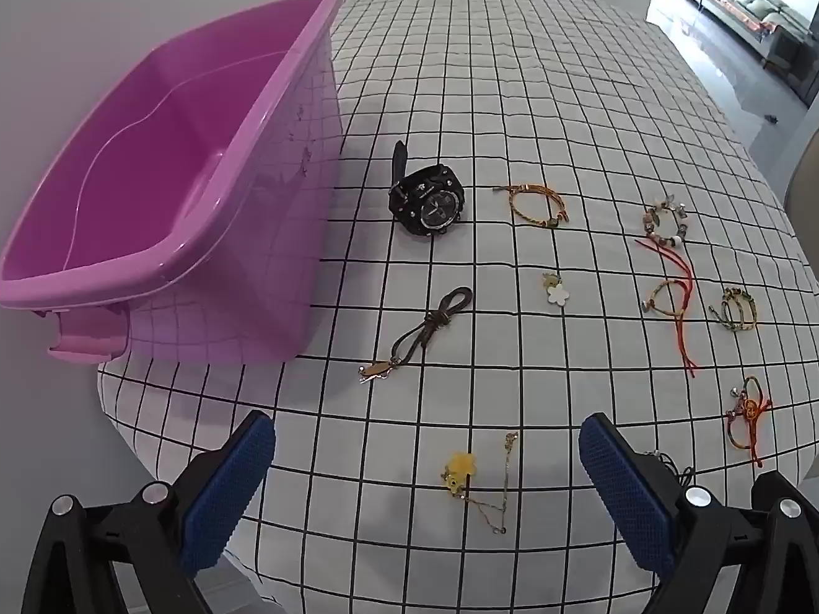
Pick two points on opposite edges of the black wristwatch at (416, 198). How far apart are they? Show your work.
Real span ≈ 6.3 cm
Endpoints: (402, 225), (436, 164)
Span in pixels = sqrt((436 - 402)^2 + (225 - 164)^2) = 70 px
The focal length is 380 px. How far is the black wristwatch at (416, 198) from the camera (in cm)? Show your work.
Depth = focal length * real span / span in pixels = 380 * 6.3 / 70 = 34.2 cm
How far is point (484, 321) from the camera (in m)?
0.305
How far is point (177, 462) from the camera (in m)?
0.258
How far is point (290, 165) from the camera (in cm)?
22.7
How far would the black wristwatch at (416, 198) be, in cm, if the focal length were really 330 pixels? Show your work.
Depth = focal length * real span / span in pixels = 330 * 6.3 / 70 = 29.7 cm
